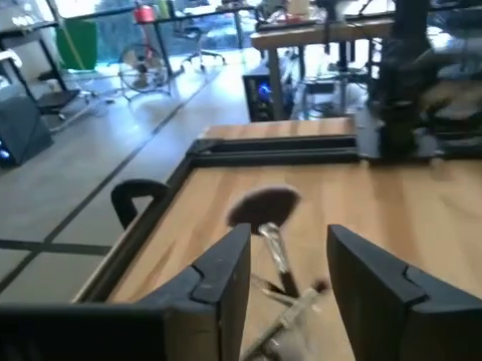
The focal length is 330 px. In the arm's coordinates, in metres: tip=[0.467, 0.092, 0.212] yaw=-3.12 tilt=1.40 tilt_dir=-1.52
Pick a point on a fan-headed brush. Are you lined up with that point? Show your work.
Fan-headed brush: at (264, 207)
Where the gripper would land if lowered straight down: below the image
Error right in the image ≈ -0.026 m
Error up in the image ≈ 0.163 m
Image right, in the arm's axes = (cos(yaw), sin(yaw)) = (cos(-3.12), sin(-3.12)) = (-1.000, -0.022)
Image up, in the arm's axes = (-sin(yaw), cos(yaw)) = (0.022, -1.000)
Move = error right × image right + error up × image up = -0.026 × (-1.000, -0.022) + 0.163 × (0.022, -1.000) = (0.030, -0.162) m
Goal = tip + move = (0.467, 0.092) + (0.030, -0.162) = (0.497, -0.070) m
Distance to move = √(0.030² + (-0.162)²) = 0.165 m
Lined up (within 0.02 m)? 0.165 ≥ 0.02, so no
